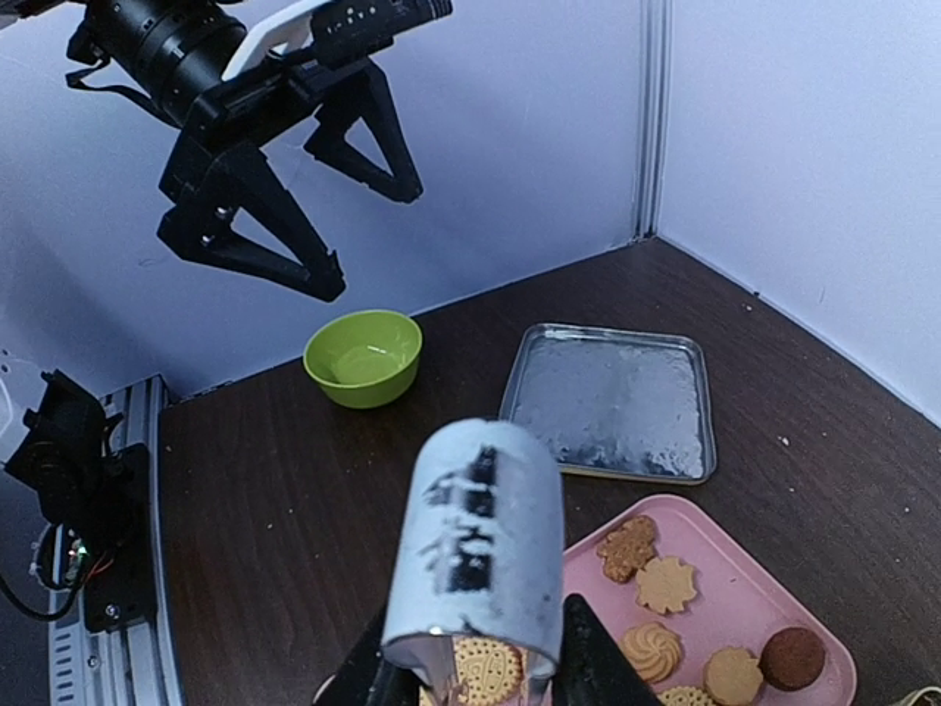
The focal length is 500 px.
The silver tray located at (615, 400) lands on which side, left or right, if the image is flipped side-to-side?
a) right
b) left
b) left
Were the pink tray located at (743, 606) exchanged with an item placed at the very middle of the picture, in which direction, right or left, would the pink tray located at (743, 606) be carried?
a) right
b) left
b) left
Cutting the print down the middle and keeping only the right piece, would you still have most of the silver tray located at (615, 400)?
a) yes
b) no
a) yes
